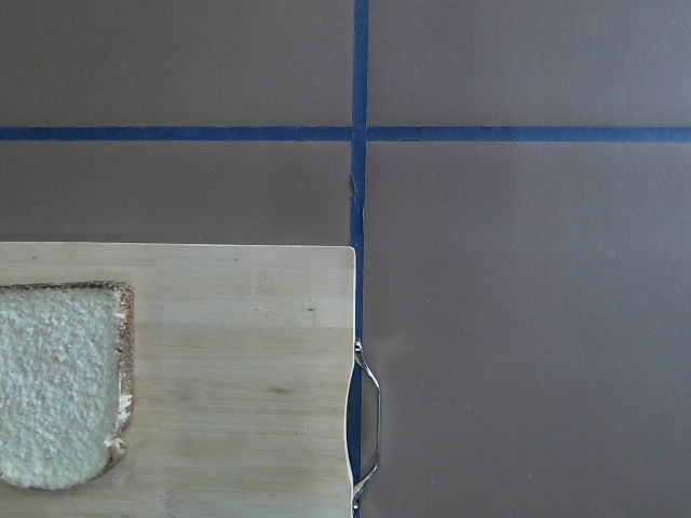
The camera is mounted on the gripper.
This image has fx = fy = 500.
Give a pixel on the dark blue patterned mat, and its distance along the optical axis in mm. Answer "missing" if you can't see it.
missing
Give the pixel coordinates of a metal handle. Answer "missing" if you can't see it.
(369,426)
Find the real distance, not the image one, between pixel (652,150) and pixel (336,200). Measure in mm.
222 mm
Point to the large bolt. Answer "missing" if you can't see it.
missing
